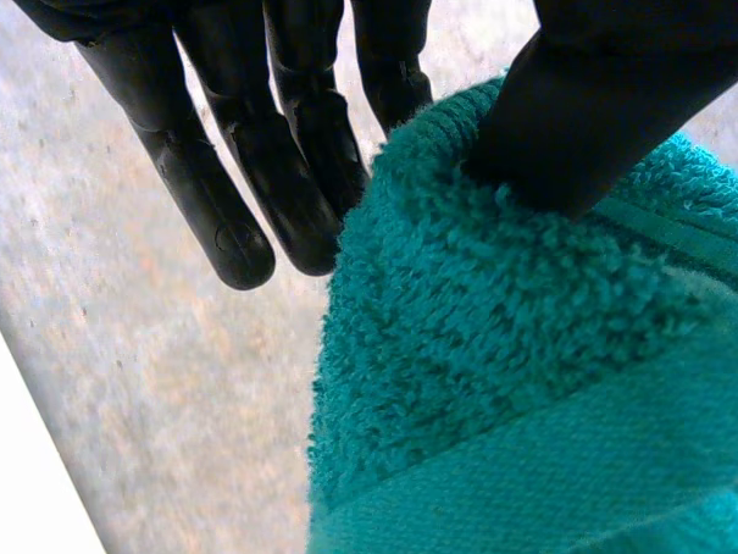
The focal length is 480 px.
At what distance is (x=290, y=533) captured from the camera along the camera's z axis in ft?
2.39

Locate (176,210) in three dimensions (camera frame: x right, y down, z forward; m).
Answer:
(-0.294, -0.102, 0.733)

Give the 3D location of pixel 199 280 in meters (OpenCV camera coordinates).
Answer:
(-0.258, 0.005, 0.732)

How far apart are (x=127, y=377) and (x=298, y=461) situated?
0.28 meters

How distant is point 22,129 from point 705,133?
1.08m

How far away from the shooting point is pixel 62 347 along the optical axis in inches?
27.38

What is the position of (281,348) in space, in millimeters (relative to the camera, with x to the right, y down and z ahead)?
(-136, 111, 746)

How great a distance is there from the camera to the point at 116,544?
27.21 inches

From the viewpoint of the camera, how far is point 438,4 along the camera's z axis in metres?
0.77

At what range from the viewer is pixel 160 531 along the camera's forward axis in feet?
2.30

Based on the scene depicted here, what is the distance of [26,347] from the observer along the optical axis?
68.8cm

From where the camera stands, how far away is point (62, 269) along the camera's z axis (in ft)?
2.31

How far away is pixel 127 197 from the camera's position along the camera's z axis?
723 millimetres

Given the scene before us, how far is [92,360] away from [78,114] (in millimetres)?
370

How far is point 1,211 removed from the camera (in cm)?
69.5

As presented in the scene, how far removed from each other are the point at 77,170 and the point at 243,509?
0.57 meters

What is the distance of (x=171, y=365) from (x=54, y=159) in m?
0.35

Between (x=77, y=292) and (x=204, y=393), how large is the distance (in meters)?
0.24
